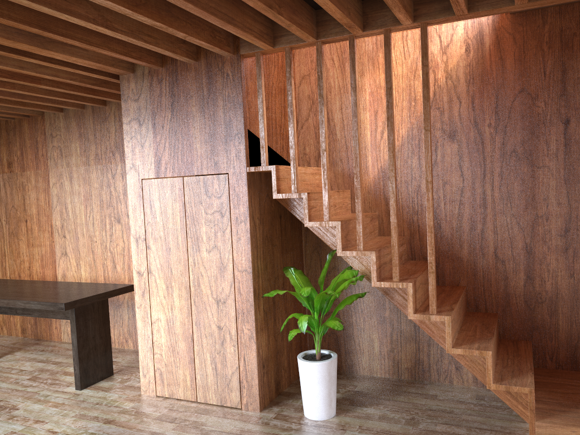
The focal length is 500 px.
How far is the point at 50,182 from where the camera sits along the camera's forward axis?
505 cm

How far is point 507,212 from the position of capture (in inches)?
132

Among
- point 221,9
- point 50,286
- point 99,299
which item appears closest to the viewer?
point 221,9

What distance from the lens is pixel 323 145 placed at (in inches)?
118

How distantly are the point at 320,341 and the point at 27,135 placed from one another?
3.85 m

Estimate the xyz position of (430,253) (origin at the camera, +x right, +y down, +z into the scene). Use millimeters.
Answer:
(734, 183, 2782)

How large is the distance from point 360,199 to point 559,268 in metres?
1.43

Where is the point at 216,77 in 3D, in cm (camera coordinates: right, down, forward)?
(-53, -92, 321)

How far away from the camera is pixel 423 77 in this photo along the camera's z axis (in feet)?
8.94

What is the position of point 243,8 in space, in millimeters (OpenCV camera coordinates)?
(-294, -1146, 2712)

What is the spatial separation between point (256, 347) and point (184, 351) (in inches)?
22.5

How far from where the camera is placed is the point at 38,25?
2510 millimetres

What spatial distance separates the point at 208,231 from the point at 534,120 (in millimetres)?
2237

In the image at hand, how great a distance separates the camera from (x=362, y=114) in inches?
145

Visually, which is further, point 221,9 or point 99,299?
point 99,299

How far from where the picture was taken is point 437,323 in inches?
122

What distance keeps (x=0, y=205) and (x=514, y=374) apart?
5.19 metres

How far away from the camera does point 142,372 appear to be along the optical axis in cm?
365

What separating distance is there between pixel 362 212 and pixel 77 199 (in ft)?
10.5

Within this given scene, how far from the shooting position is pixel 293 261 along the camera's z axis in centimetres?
380

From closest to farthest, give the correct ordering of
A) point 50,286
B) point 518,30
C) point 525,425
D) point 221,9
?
point 221,9 → point 525,425 → point 518,30 → point 50,286

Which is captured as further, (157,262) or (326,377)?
(157,262)

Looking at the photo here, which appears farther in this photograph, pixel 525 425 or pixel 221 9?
pixel 525 425
